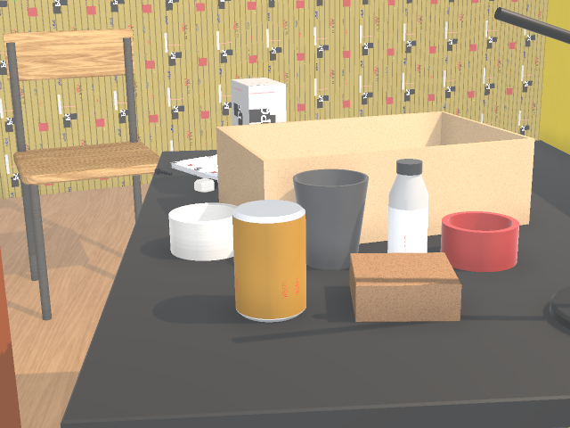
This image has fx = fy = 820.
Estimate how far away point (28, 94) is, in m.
3.929
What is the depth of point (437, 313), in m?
0.822
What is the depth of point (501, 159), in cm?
110.2
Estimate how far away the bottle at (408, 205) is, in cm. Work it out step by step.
Real size: about 4.5 cm
Endpoints: (388, 205), (427, 206)
Apparent size = sqrt((427 - 388)^2 + (206 - 205)^2) = 39 px
Depth = focal length * real size / apparent size = 820 * 4.5 / 39 = 94.6 cm
